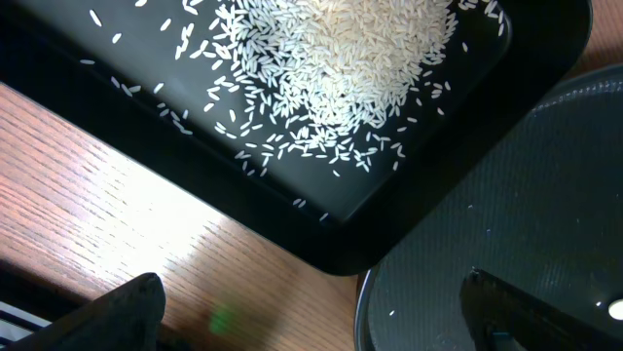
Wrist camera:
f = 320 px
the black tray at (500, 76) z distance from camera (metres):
0.186
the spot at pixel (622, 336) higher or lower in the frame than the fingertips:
lower
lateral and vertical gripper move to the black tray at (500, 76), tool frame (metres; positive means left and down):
(-0.111, -0.043)
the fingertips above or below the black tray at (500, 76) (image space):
below
